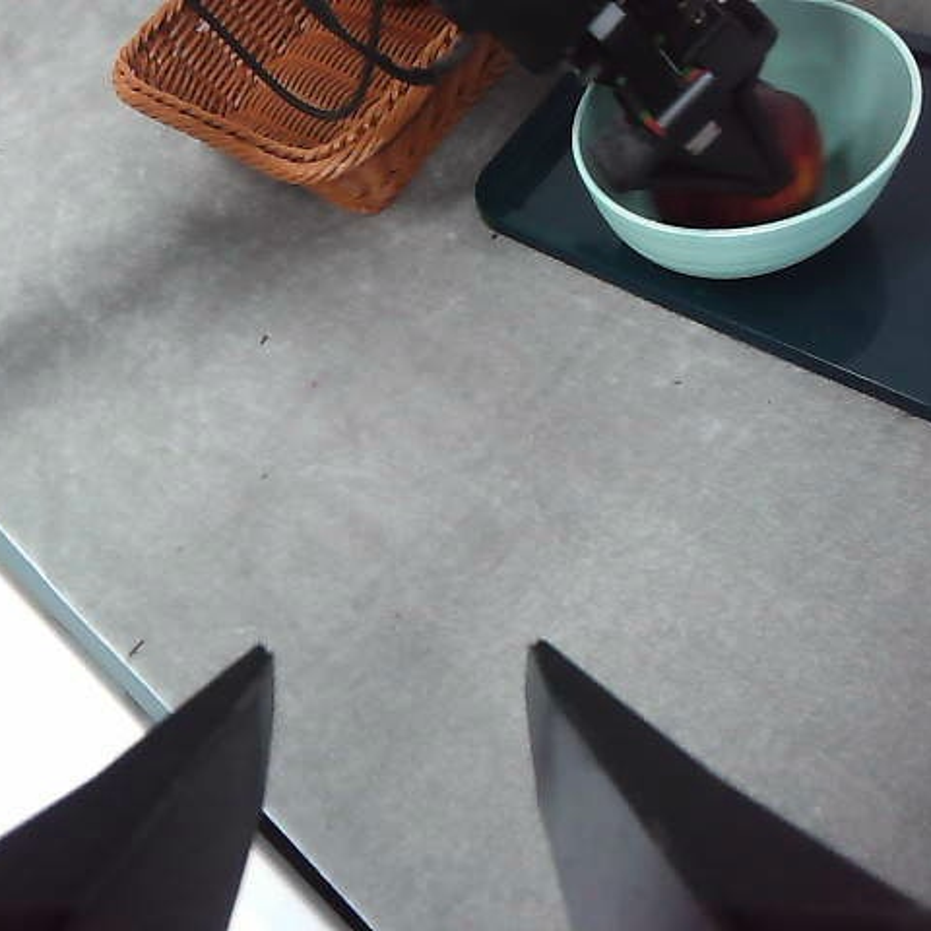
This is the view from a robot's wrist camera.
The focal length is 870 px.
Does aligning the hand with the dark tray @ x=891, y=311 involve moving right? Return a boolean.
True
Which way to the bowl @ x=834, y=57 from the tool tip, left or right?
Right.
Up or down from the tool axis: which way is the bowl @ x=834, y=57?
Up.
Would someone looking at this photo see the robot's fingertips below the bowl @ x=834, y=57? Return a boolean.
True.
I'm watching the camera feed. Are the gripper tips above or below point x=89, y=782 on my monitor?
Above.
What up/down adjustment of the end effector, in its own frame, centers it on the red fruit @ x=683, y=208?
Up: 4.0 cm.
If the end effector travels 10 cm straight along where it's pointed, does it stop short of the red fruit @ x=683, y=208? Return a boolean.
True
